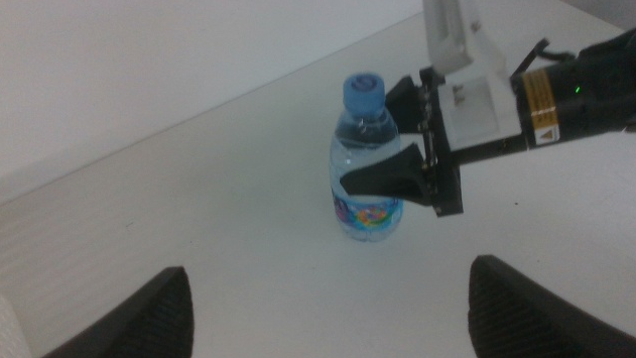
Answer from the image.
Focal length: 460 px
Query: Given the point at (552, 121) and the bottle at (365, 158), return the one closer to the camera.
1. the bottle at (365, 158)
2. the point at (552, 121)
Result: 2.
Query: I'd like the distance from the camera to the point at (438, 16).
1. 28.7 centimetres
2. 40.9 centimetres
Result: 1.
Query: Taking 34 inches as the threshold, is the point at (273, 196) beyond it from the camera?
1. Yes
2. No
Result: 2.
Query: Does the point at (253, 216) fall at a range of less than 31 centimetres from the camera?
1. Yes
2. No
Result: 2.
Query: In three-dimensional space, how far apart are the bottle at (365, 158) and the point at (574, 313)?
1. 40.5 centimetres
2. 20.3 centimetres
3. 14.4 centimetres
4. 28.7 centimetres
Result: 4.
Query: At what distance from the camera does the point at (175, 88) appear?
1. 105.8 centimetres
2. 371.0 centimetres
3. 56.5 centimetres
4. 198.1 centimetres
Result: 3.
